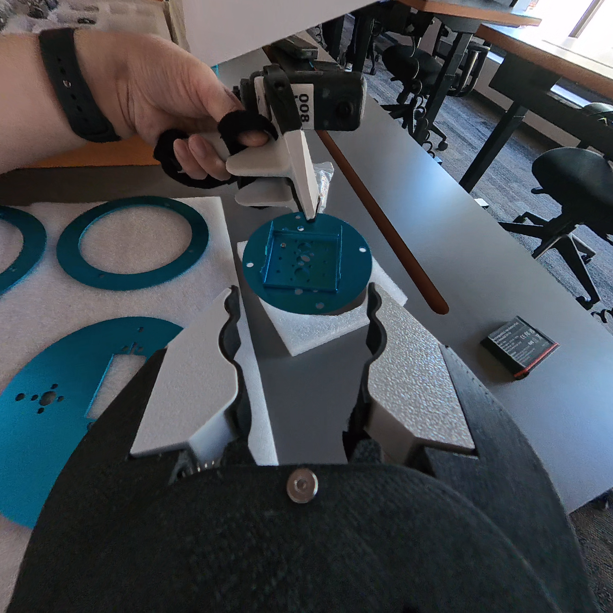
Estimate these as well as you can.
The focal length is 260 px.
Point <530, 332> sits 23 centimetres from the camera.
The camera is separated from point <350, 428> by 17 centimetres.
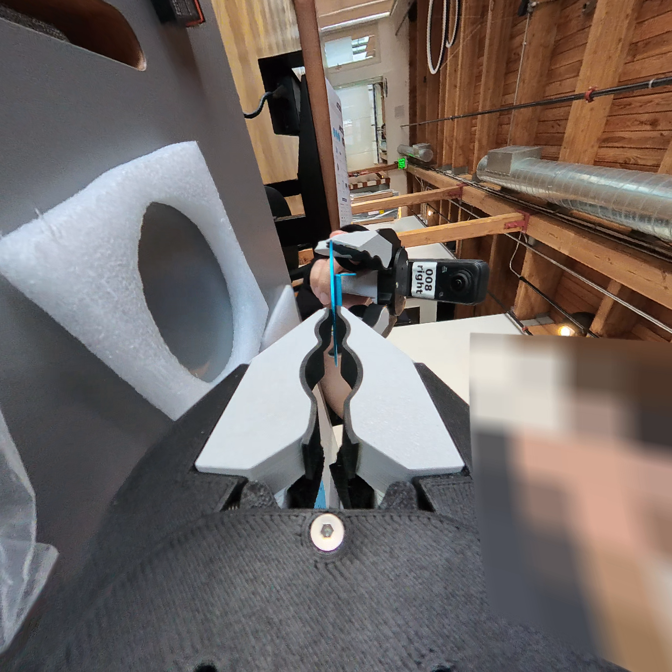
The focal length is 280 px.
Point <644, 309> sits 270 centimetres from the camera.
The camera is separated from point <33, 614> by 7 centimetres.
